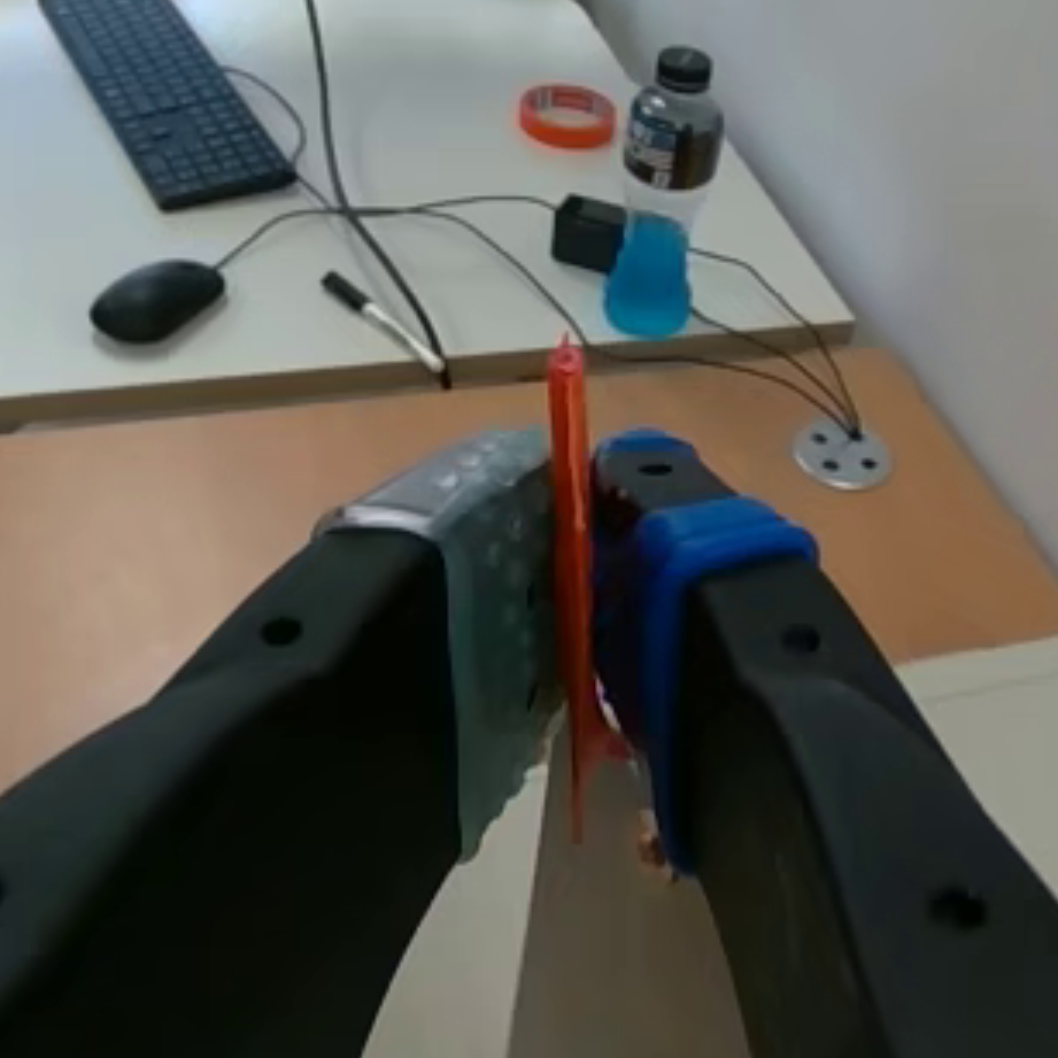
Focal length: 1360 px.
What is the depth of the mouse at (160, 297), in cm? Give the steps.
Physical size ≈ 9.1 cm
Endpoints: (105, 334), (208, 266)
Size in pixels = √((208 - 105)² + (334 - 266)²) = 123 px
Depth = focal length × physical size / size in pixels = 1360 × 9.1 / 123 = 100.6 cm
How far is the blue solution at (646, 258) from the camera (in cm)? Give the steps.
Physical size ≈ 9.3 cm
Endpoints: (646, 215), (646, 336)
Size in pixels = 336 - 215 = 121 px
Depth = focal length × physical size / size in pixels = 1360 × 9.3 / 121 = 104.5 cm
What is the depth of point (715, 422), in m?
1.008
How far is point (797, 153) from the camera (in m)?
1.221
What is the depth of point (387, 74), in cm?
130.0
